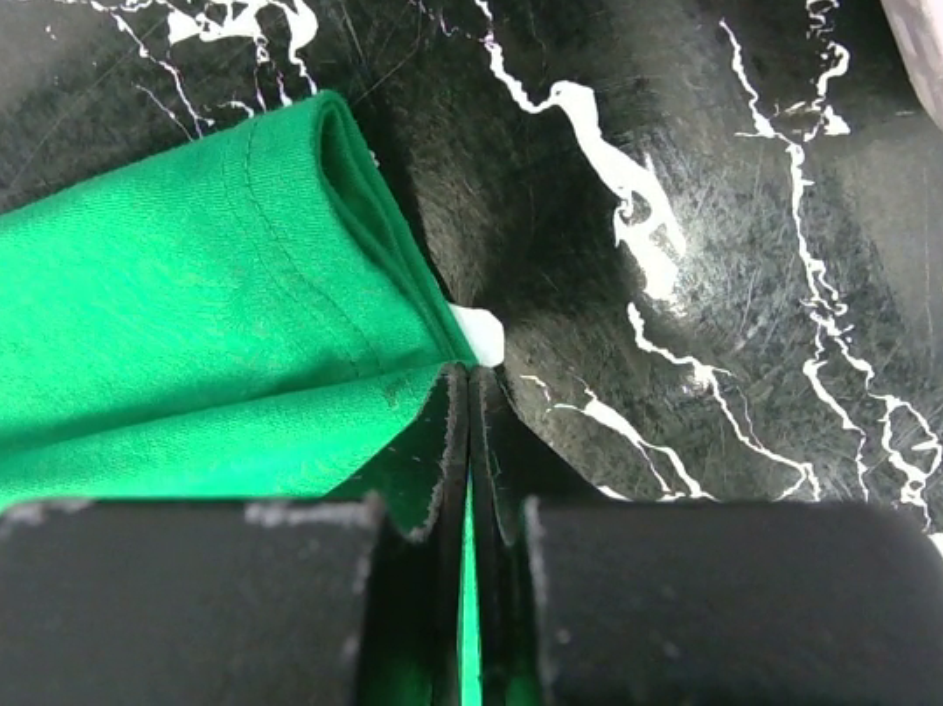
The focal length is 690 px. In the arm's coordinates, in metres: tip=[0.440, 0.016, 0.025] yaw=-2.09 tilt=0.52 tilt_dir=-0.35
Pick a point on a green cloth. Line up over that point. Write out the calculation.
Green cloth: pixel (217, 320)
Spot straight below the gripper: (474, 353)
Gap right in the image ≈ -0.058 m
Gap up in the image ≈ 0.011 m
Image right, in the arm's axes = (cos(yaw), sin(yaw)) = (cos(-2.09), sin(-2.09)) = (-0.496, -0.868)
Image up, in the arm's axes = (-sin(yaw), cos(yaw)) = (0.868, -0.496)
Move = gap right * image right + gap up * image up = -0.058 * (-0.496, -0.868) + 0.011 * (0.868, -0.496) = (0.038, 0.045) m
New position = tip + move = (0.440, 0.016) + (0.038, 0.045) = (0.478, 0.061) m
Distance to move = sqrt(0.038^2 + 0.045^2) = 0.059 m
Lined up before the move (within 0.02 m)? 0.059 >= 0.02, so no
